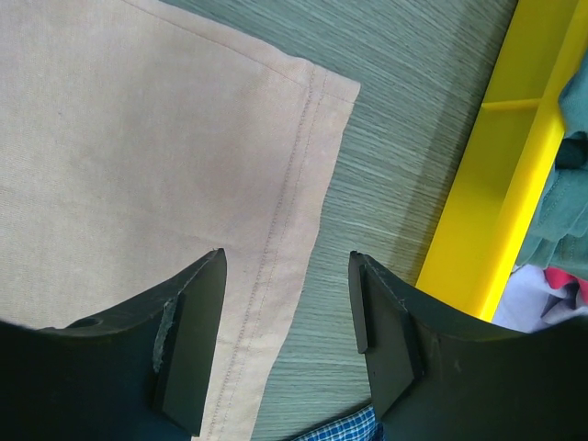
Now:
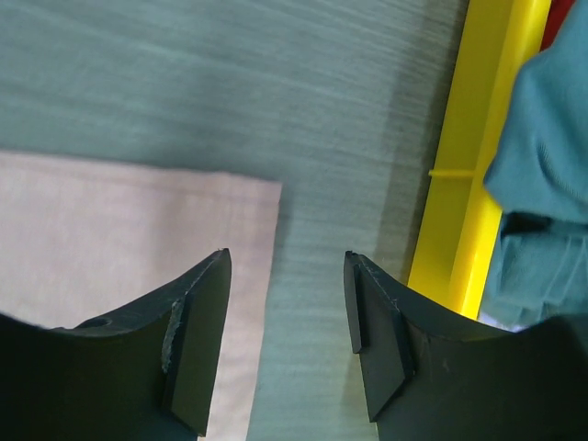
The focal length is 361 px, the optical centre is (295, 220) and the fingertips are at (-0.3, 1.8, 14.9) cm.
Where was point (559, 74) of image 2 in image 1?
out of view
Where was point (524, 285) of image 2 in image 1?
[553, 215]
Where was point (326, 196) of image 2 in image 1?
[389, 109]
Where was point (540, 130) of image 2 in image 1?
out of view
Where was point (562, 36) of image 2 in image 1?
out of view
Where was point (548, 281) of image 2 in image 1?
[577, 214]
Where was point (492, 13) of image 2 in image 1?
out of view
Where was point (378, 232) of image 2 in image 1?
[425, 157]
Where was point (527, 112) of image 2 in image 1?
out of view
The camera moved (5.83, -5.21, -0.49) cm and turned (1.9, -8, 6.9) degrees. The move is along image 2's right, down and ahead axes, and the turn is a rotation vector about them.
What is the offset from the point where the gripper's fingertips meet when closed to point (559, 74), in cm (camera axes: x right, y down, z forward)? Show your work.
In image 1: out of view, so can't triangulate
Estimated depth ≈ 15.0 cm
Right of the camera ≈ 11.2 cm
Down from the camera ≈ -6.1 cm
Offset = (right, down, depth) - fingertips = (11.2, -6.1, 15.0) - (-0.3, 1.8, 14.9) = (11.5, -7.9, 0.1) cm
Between the fingers? no
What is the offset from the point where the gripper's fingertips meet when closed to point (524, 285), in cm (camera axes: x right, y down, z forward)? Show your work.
In image 1: (553, 215)
Lens distortion: small
Without the rotation = (553, 215) rotated by (-1.9, 8, -6.9) degrees = (635, 189)
Parallax in x = 635 - 524 = 111 px
Pixels from centre = 635 - 295 = 340 px
Depth = (focal length × move right - pixels from centre × move ahead) / parallax = (361 × 5.83 - 340 × (-0.49)) / 111 = (2104.63 - (-166.6)) / 111 = 2271.23 / 111 = 20.5 cm
Right of the camera ≈ 13.2 cm
Down from the camera ≈ 3.7 cm
Offset = (right, down, depth) - fingertips = (13.2, 3.7, 20.5) - (-0.3, 1.8, 14.9) = (13.5, 1.9, 5.6) cm
Between the fingers? no
